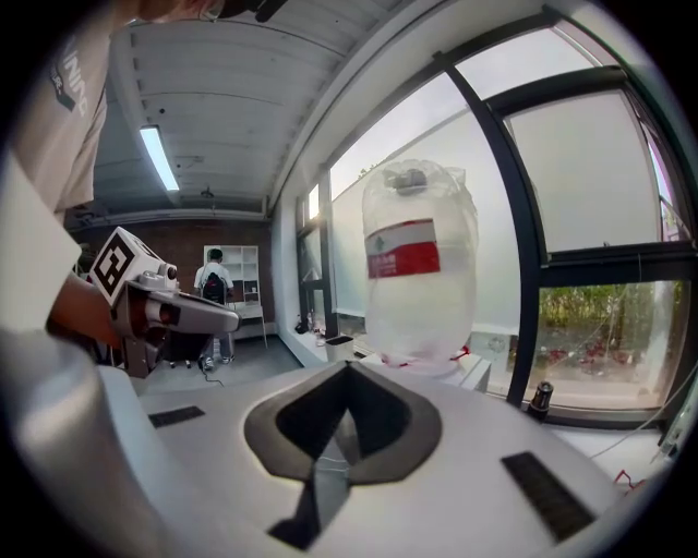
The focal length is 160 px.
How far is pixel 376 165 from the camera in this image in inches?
47.30

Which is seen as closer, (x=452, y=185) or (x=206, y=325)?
(x=206, y=325)

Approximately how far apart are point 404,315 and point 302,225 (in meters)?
2.562

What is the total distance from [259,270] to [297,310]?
1327mm

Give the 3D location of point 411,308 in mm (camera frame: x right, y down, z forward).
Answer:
(112, 54, 293)

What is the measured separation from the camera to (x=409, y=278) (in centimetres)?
28.5

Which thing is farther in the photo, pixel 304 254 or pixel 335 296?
pixel 304 254

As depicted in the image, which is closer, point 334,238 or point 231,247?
point 334,238

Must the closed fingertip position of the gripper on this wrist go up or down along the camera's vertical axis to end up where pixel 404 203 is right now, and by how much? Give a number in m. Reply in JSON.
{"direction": "up", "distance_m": 0.199}

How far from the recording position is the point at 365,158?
1299 mm

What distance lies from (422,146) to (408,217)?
102.0 cm

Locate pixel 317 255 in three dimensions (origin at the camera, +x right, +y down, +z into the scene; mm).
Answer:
(-450, -329, 2173)

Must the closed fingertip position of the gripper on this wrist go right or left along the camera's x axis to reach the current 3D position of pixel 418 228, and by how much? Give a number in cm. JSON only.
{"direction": "right", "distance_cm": 12.7}

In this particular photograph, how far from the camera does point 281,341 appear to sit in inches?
112.89

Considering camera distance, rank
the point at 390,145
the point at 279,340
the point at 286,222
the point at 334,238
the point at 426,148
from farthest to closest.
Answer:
the point at 279,340 > the point at 286,222 > the point at 334,238 > the point at 390,145 > the point at 426,148

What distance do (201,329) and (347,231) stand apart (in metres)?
1.542

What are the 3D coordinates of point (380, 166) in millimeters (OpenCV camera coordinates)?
(233, -926, 1169)

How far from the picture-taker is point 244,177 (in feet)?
7.007

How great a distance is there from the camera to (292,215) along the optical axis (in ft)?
8.292

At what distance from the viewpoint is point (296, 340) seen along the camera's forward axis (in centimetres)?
199.5

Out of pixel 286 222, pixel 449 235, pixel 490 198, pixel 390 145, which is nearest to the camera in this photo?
pixel 449 235

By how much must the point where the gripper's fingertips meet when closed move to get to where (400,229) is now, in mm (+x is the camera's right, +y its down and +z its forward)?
(98, -146, 182)

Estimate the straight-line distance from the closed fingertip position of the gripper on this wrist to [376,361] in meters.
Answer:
0.378

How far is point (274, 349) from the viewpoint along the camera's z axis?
2527mm

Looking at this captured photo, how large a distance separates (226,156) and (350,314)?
8.567ft

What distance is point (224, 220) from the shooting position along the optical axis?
106.23 inches

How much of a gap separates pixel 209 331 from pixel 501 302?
980 mm
